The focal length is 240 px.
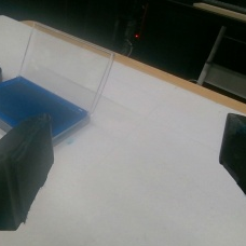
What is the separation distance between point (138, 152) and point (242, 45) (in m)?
1.52

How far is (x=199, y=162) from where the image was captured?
0.957ft

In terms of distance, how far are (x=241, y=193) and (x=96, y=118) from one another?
0.20 meters

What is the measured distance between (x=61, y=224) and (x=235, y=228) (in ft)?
0.53

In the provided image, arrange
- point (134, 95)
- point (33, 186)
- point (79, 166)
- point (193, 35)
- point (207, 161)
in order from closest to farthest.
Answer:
point (33, 186), point (79, 166), point (207, 161), point (134, 95), point (193, 35)

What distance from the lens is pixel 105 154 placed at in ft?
0.89

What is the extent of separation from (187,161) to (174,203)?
0.07 metres

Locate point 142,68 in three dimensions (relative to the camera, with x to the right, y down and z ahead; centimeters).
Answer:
(4.5, -13.0, 56.0)

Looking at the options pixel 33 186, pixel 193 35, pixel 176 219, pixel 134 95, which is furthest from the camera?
pixel 193 35

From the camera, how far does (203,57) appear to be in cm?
165.7

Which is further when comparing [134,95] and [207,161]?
[134,95]

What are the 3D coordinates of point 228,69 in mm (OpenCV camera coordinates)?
(717, -365, 1605)

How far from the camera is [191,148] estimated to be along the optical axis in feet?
1.03

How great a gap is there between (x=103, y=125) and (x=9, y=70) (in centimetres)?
20.5

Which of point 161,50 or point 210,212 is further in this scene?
point 161,50

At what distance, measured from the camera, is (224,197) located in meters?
0.25

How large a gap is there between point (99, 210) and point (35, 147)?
15.0cm

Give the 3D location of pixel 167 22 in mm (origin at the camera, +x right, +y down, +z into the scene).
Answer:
(332, -749, 1735)

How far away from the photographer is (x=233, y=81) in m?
1.63

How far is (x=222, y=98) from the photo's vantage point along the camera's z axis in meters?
0.50

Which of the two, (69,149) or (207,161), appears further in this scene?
(207,161)

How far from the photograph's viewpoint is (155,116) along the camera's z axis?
0.36 metres

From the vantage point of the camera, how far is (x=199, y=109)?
40.5 centimetres
